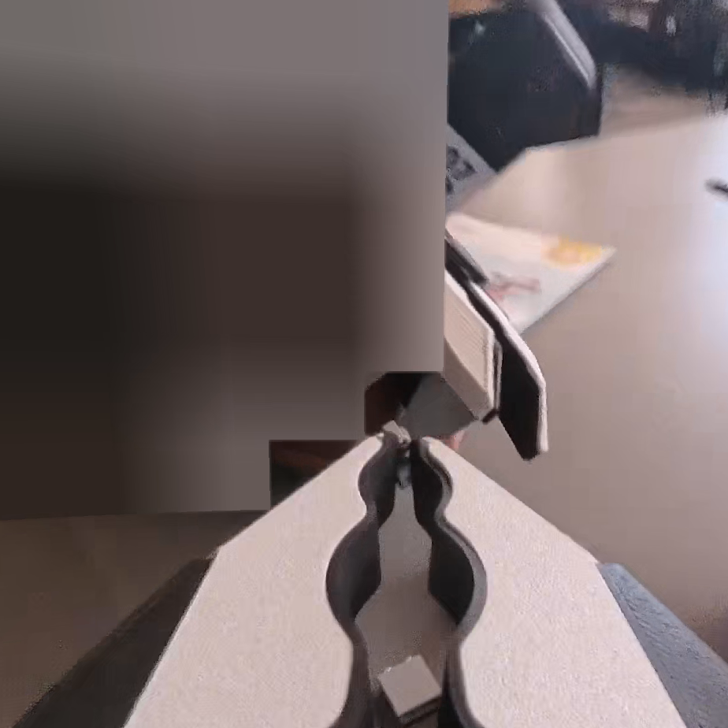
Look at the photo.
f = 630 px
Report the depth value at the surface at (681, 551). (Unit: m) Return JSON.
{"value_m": 0.232}

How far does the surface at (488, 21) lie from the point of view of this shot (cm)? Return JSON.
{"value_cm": 27.0}

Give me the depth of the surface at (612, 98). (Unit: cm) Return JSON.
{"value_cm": 381.9}

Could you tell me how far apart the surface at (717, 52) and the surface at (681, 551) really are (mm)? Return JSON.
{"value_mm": 1207}

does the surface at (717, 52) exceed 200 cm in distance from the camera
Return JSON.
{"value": false}

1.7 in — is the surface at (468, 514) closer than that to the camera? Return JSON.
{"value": false}

